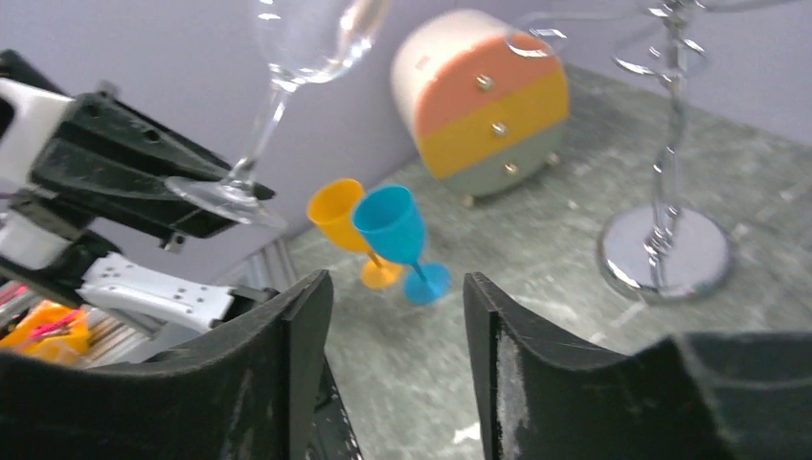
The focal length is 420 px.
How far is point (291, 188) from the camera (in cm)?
79.9
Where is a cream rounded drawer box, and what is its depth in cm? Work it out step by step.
Position in the image: (481, 96)
Opposite edges: (411, 133), (557, 59)
Size in pixels = √((557 - 411)² + (133 - 59)²) = 164 px
Real size ≈ 22.1 cm
Distance from the camera = focal length × real size / size in pixels = 420 × 22.1 / 164 = 56.6 cm
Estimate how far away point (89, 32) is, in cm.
55.0
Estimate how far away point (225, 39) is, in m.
0.624
